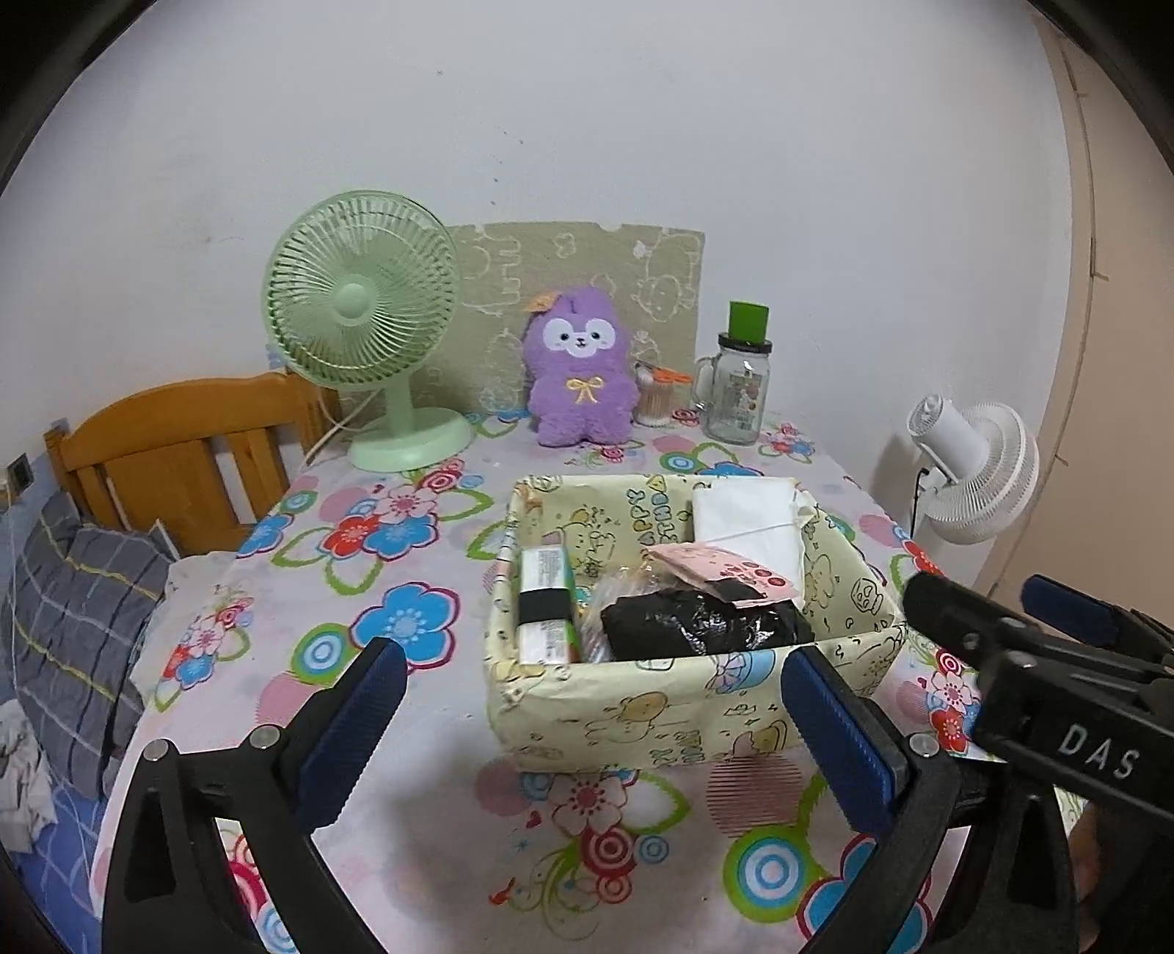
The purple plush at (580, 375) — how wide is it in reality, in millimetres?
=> 137 millimetres
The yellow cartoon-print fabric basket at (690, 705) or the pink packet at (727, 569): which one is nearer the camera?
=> The yellow cartoon-print fabric basket
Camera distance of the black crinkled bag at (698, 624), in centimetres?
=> 19.9 centimetres
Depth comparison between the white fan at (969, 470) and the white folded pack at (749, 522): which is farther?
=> The white fan
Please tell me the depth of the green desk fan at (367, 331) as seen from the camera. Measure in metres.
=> 0.385 metres
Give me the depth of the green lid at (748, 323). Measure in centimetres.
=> 51.5 centimetres
